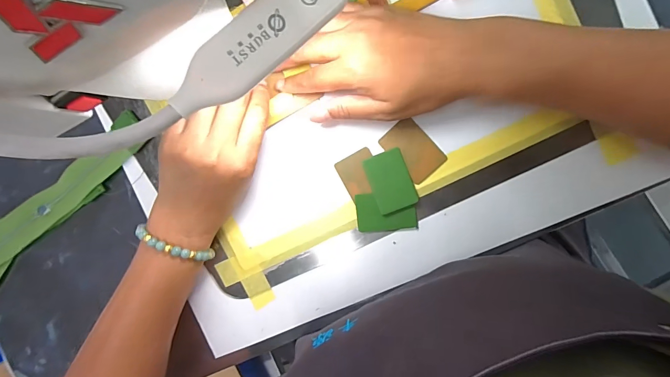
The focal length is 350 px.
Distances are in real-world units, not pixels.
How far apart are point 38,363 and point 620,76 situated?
58.4 centimetres

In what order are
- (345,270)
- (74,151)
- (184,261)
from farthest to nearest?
(345,270), (184,261), (74,151)

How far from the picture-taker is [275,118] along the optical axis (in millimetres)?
313

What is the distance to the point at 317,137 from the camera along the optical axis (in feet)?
1.032

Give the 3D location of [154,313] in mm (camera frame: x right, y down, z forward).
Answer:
(-155, 107, 302)

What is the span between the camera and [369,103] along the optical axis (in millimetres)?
268

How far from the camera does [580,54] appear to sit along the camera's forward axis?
0.734 ft

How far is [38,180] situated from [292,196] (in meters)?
0.265

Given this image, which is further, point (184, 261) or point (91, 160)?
point (91, 160)

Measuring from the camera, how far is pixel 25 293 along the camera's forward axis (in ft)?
1.221

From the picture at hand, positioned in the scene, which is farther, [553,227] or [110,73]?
[553,227]

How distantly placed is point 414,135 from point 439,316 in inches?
5.96

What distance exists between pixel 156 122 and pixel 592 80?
0.854 feet

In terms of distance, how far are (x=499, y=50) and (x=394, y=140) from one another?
105 millimetres

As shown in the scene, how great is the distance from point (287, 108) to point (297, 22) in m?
0.143

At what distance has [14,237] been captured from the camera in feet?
1.167

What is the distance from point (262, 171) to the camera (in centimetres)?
32.4

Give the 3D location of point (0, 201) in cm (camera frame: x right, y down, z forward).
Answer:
(-34.6, 1.4, 36.3)

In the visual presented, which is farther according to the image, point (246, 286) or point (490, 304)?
point (246, 286)

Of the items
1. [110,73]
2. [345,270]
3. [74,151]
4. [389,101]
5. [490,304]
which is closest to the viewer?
[74,151]

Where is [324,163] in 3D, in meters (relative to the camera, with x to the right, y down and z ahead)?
(-0.009, -0.023, 0.316)

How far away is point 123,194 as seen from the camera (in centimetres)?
34.4

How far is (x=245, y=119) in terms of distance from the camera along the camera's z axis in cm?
26.6
